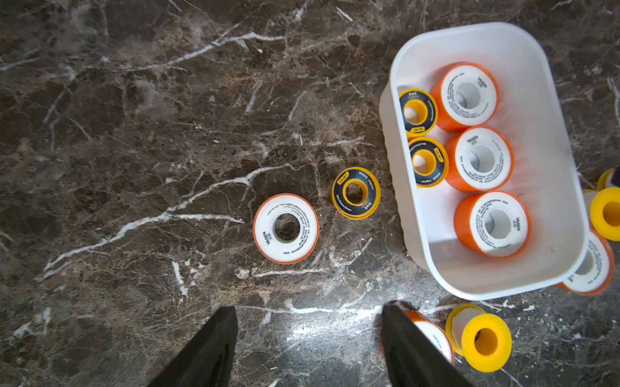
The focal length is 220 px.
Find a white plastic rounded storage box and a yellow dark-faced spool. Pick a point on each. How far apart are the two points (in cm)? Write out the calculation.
White plastic rounded storage box: at (498, 46), depth ≈ 23.6 cm
Yellow dark-faced spool: at (356, 175), depth ≈ 25.1 cm
Gap across the image ≈ 20.0 cm
Depth gap = 25.1 − 23.6 = 1.5 cm
Total distance = √(gap across the image² + depth gap²) = √(20.0² + 1.5²) = 20.1 cm
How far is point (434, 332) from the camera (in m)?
0.235
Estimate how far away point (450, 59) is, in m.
0.254
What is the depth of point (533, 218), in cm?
24.5
